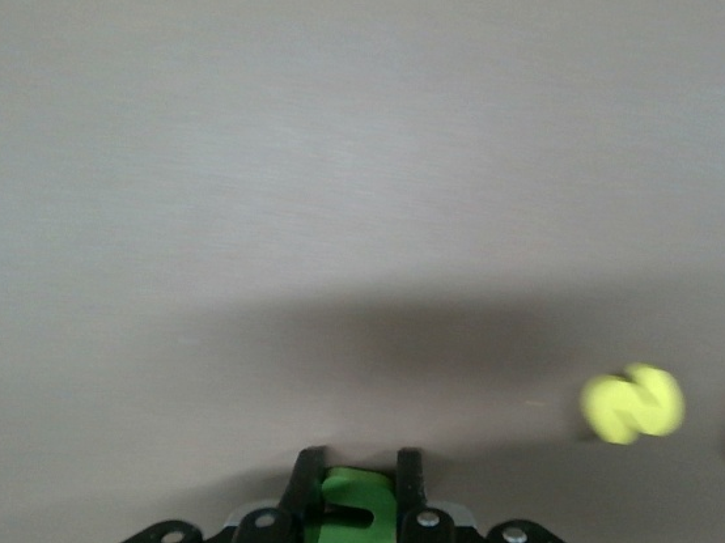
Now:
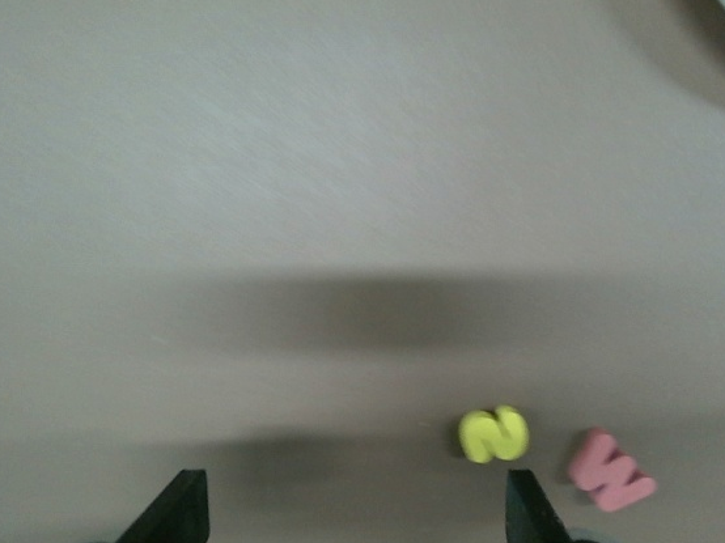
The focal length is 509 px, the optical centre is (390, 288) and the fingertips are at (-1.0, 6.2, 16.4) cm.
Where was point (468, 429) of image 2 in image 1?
[594, 401]
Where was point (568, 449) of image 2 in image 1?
out of view
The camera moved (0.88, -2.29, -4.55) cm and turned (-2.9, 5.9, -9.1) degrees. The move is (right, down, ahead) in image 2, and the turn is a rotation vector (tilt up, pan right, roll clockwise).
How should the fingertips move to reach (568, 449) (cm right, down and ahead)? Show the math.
In image 1: out of view, so can't triangulate
Depth ≈ 21.3 cm
Right of the camera = (x - centre x) × depth / focal length = (568 - 390) × 21.3 / 509 = 7.4 cm
Down from the camera = (y - centre y) × depth / focal length = (449 - 288) × 21.3 / 509 = 6.7 cm
Offset = (right, down, depth) - fingertips = (7.4, 6.7, 21.3) - (-1.0, 6.2, 16.4) = (8.4, 0.5, 4.9) cm
Between the fingers? no
